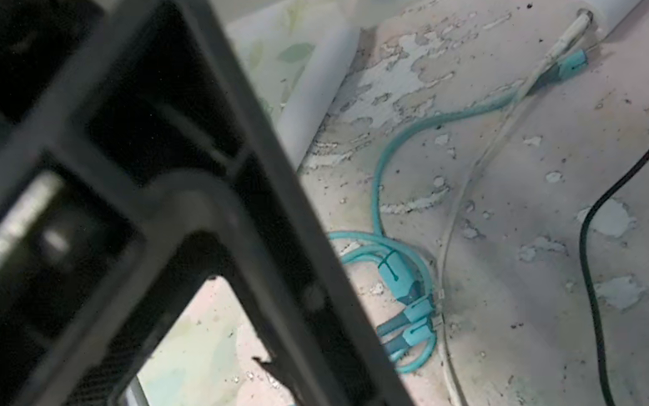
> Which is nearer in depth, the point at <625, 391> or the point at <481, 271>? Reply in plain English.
That's the point at <625, 391>.
